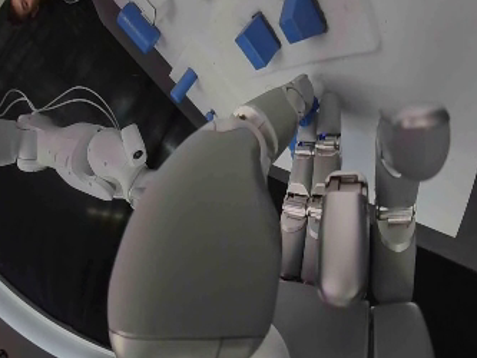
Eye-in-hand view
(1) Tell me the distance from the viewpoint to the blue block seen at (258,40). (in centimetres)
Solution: 10.4 cm
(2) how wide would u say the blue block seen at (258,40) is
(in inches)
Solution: 0.8 in
